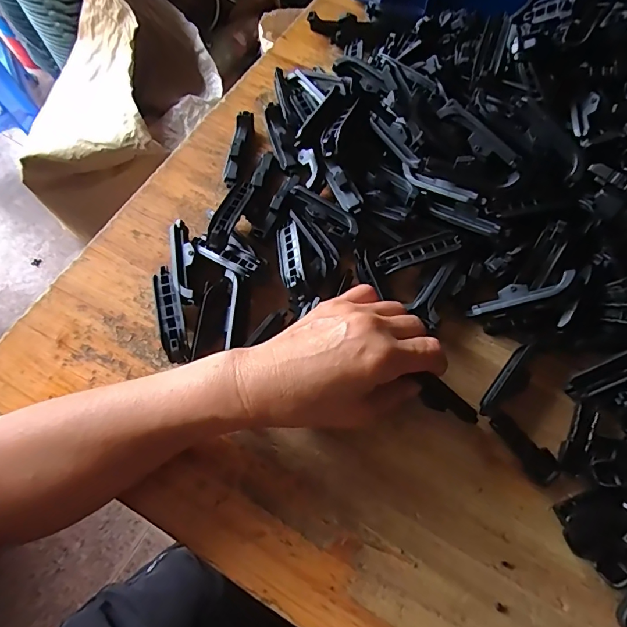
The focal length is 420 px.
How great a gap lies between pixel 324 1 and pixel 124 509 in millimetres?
1006

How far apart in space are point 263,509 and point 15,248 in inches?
50.09

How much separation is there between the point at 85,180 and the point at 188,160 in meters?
0.71

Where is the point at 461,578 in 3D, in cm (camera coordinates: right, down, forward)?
(9.0, 16.1, 25.5)

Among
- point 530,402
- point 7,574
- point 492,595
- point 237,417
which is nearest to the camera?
point 237,417

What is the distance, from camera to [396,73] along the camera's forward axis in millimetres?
324

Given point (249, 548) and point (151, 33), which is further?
point (151, 33)

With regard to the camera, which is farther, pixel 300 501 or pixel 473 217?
pixel 473 217

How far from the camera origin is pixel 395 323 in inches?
9.62

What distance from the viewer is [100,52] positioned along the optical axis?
924 millimetres

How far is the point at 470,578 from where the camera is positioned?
255 mm

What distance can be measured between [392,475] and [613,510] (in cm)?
13.3

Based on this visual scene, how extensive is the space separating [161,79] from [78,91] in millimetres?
202

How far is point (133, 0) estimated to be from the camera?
0.86m

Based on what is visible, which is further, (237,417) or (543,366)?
(543,366)

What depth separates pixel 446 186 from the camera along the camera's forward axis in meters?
0.32

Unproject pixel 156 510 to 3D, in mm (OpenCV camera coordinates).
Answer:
(-99, 125, 265)

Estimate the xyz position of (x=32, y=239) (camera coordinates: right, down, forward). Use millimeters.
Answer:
(-813, -214, 1213)

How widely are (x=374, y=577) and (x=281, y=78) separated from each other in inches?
16.22

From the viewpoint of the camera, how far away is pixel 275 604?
0.812 feet

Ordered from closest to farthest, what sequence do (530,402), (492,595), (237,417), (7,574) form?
1. (237,417)
2. (492,595)
3. (530,402)
4. (7,574)

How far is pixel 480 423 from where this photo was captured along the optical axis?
288 mm

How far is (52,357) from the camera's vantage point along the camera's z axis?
0.30 metres
